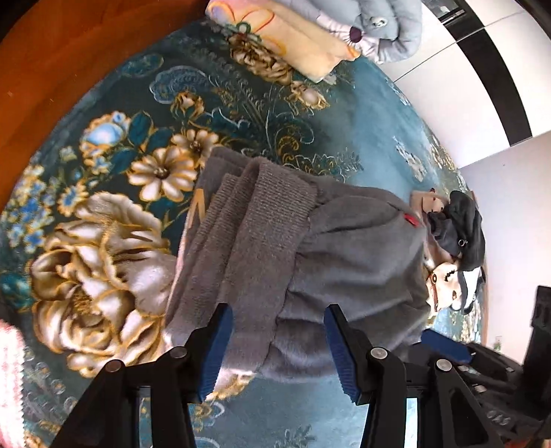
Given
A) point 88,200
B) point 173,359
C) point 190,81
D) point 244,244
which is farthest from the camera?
point 190,81

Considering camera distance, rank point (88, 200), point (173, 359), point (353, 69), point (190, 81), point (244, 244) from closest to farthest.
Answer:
point (173, 359) < point (244, 244) < point (88, 200) < point (190, 81) < point (353, 69)

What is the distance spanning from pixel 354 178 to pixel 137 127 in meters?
0.451

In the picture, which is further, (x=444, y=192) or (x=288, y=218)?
(x=444, y=192)

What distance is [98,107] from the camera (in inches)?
9.81

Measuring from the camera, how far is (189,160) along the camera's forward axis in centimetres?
30.9

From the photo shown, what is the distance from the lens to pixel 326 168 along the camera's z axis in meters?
0.461

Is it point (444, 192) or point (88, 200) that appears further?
point (444, 192)

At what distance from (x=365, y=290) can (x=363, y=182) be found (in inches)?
15.82

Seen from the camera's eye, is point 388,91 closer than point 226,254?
No

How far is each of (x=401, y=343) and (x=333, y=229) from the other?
0.146 m

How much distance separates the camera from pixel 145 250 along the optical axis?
246 mm

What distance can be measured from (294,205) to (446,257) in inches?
23.00

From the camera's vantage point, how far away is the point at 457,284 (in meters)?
0.469

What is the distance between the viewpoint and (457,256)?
1.607 ft

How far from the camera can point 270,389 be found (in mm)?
272

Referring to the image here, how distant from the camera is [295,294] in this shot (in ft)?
0.496

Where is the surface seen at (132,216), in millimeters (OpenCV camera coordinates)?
(-179, -13, 249)

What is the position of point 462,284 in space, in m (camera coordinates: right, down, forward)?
(0.520, 0.152, 0.465)

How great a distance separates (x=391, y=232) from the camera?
180 millimetres

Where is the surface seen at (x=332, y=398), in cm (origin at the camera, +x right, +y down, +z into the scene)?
(10.4, 30.9, 31.5)

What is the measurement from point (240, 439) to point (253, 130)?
50.8cm

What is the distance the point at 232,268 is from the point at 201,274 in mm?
20
